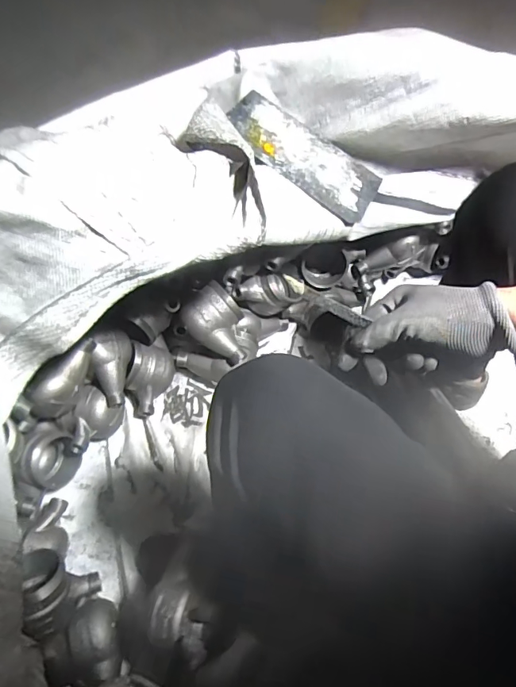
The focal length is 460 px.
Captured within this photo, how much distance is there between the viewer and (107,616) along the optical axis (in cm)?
57.3

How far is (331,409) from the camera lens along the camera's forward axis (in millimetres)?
335

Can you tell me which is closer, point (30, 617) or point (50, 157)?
point (50, 157)

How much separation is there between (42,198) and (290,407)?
273 millimetres

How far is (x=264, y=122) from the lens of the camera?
64.6 cm

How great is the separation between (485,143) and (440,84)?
9.5cm

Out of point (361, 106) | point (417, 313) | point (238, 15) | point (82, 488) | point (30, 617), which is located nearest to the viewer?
point (417, 313)

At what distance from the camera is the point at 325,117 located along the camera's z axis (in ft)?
2.178

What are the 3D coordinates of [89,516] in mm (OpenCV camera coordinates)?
(-247, 254, 679)

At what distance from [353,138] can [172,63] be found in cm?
101.0

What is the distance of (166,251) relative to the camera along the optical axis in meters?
0.466

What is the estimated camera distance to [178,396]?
0.754m

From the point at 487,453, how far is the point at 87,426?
1.966 feet

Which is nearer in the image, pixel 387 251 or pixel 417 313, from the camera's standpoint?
pixel 417 313

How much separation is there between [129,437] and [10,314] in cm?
32.2

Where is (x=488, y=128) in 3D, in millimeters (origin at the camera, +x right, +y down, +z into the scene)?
(280, -261, 563)

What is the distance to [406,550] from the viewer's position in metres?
0.325

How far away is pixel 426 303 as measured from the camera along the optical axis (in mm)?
365

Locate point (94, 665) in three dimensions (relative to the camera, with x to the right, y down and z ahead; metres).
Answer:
(-0.193, 0.381, 0.548)

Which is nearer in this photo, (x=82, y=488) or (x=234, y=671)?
(x=234, y=671)

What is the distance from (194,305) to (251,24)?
938 millimetres

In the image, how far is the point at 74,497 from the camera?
68.8 centimetres

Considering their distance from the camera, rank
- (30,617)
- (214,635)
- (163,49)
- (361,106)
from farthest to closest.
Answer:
1. (163,49)
2. (361,106)
3. (30,617)
4. (214,635)
